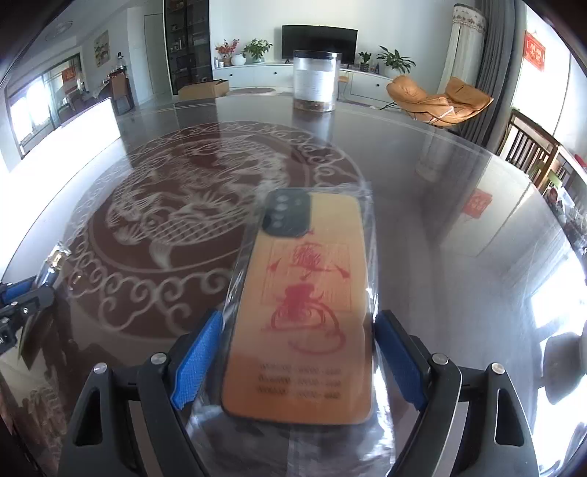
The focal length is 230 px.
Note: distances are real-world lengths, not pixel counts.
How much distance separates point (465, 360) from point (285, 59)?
3.128m

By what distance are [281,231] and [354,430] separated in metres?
0.119

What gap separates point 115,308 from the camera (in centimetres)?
11.9

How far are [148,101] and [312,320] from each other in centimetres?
475.5

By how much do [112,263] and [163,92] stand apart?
456.7 cm

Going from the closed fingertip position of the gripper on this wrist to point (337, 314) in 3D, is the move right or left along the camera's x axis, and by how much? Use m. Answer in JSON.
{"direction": "right", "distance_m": 0.019}

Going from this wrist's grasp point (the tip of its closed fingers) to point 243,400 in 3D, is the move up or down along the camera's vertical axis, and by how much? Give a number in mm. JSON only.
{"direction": "down", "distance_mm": 28}

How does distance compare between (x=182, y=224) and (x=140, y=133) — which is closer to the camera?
(x=182, y=224)

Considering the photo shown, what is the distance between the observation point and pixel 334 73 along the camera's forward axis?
0.299m

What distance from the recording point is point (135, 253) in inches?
5.85

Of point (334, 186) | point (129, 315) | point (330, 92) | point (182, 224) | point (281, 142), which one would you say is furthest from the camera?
point (330, 92)

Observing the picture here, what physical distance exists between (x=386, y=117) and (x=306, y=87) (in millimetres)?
170

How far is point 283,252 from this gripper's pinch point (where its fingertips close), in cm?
3.8

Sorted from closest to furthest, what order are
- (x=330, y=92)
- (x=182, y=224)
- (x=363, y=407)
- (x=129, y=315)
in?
(x=363, y=407) < (x=129, y=315) < (x=182, y=224) < (x=330, y=92)

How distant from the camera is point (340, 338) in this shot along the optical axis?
98mm

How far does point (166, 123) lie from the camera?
1.126 ft

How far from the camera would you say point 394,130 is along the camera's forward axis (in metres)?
0.319

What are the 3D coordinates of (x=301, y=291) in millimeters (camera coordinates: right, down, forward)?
(2, 20, 114)

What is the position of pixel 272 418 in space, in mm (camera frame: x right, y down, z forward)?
(-11, 71, 77)

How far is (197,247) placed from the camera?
154 millimetres

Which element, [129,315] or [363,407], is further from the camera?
[129,315]

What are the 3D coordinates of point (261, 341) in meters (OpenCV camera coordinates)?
(-0.016, 0.041, 0.098)

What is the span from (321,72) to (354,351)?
1.307 feet

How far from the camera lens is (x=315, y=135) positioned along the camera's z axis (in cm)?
27.6

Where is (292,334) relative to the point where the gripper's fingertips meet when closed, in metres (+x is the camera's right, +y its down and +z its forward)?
(-0.003, 0.002, -0.029)

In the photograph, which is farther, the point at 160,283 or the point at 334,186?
the point at 334,186

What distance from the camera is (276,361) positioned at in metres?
0.093
